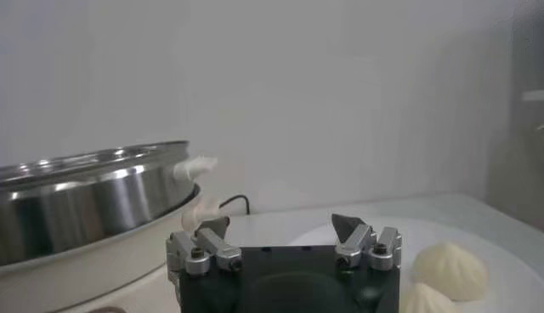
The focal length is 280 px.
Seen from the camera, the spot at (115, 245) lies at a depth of 11 inches.
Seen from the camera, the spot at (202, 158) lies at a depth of 15 inches.
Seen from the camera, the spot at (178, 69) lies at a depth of 26 inches.
